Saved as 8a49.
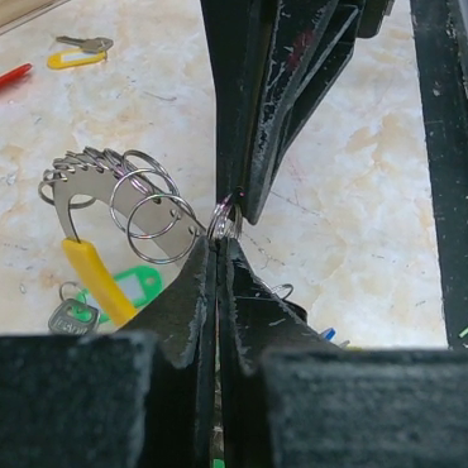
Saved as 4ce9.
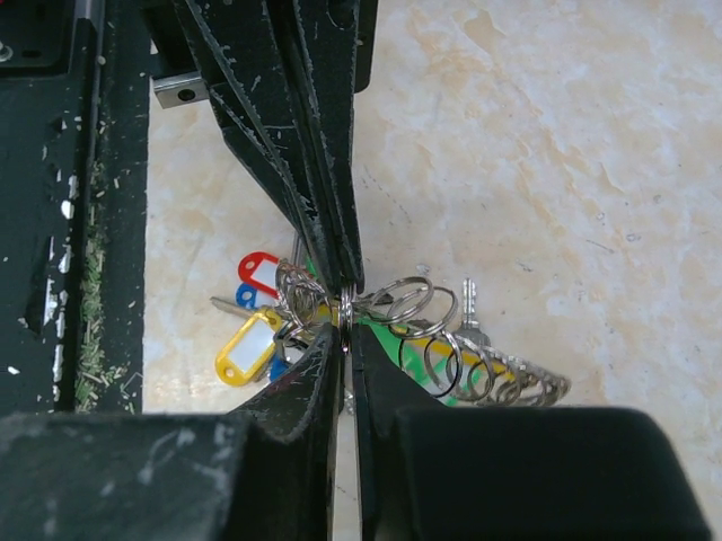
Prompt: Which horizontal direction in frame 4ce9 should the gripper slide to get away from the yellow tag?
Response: right

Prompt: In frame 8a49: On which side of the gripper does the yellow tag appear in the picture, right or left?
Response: left

